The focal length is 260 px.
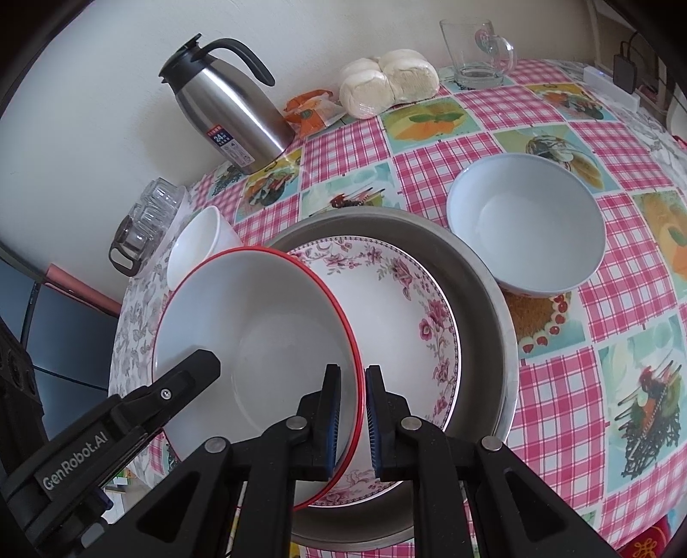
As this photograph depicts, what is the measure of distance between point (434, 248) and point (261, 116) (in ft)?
1.239

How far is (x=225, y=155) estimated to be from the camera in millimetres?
374

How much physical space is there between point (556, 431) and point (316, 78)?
625 millimetres

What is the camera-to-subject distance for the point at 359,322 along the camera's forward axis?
0.186 m

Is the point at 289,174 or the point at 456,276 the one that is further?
the point at 289,174

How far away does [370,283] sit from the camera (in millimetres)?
187

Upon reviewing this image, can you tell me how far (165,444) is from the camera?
26.9 centimetres

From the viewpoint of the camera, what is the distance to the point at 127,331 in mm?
460

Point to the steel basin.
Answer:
(485,301)

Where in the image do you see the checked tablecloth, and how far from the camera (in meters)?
(558, 386), 0.133 meters

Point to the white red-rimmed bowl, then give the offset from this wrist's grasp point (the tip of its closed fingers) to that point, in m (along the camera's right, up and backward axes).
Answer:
(258,339), offset (-0.057, 0.013, -0.028)

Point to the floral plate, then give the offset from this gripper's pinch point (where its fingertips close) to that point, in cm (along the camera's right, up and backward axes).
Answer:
(387, 309), offset (2.5, 3.2, -4.9)

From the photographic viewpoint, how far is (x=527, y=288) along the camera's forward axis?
0.118m

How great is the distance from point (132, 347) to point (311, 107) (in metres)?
0.575

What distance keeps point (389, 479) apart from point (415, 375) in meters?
0.096

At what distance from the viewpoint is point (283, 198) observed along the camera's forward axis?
1.085 feet

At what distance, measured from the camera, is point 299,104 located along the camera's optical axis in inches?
14.59

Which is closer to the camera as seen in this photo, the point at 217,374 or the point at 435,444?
the point at 435,444

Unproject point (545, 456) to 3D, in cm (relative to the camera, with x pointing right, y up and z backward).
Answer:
(13.4, -10.4, -11.8)

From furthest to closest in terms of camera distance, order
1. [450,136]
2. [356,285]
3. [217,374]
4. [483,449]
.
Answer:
[450,136], [356,285], [217,374], [483,449]

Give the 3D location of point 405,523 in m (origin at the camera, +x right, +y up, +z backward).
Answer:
(0.029, -0.112, -0.096)
